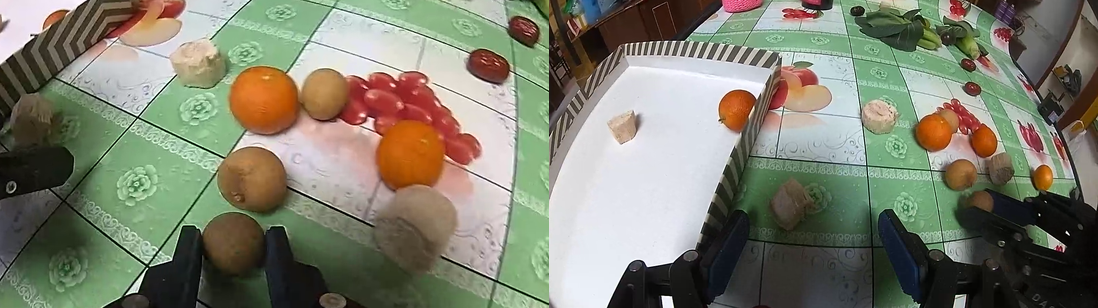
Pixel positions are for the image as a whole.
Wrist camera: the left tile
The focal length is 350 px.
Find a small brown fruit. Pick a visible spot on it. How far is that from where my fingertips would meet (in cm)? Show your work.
Where the fingertips would meet: pixel (233, 243), depth ~ 12.9 cm
Small brown fruit: pixel (234, 243), depth ~ 11.1 cm
Forward = object depth - fingertip depth = 11.1 - 12.9 = -1.8 cm
Right of the fingertips ~ 0.0 cm
Down from the fingertips ~ -0.5 cm
Total distance = sqrt(forward**2 + right**2 + down**2) = sqrt((-1.8)**2 + 0.0**2 + (-0.5)**2) = 1.9 cm
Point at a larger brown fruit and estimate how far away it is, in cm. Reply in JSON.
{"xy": [251, 178], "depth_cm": 12.6}
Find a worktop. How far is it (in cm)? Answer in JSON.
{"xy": [335, 29], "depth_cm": 20.6}
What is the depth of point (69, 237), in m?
0.144
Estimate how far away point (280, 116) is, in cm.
15.2
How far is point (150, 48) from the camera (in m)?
0.220
